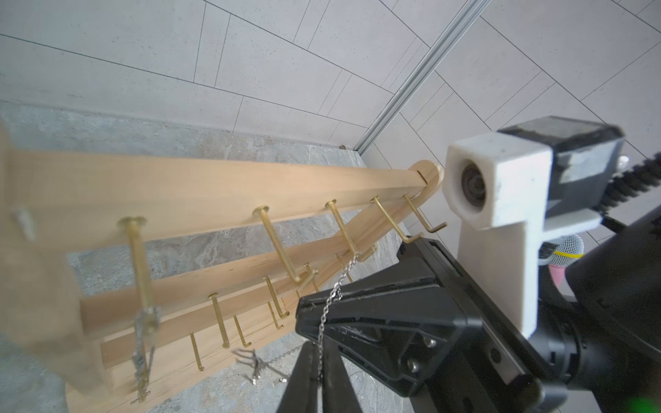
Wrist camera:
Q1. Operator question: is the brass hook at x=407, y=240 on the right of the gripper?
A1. Yes.

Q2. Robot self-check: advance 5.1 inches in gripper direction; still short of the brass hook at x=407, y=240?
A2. No.

